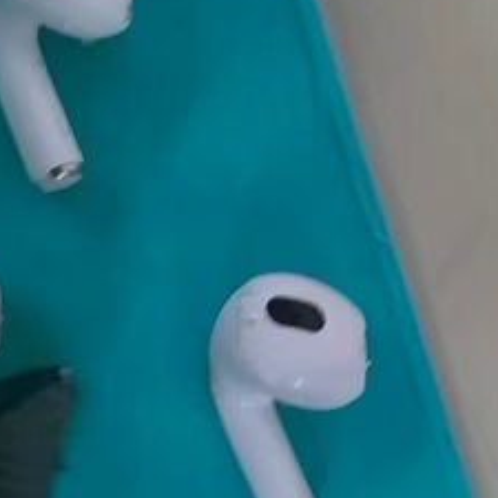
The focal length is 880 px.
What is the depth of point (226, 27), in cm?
12.0
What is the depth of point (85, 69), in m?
0.119
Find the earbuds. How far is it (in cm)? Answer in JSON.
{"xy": [279, 368], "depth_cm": 10.7}
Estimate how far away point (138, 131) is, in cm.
12.1
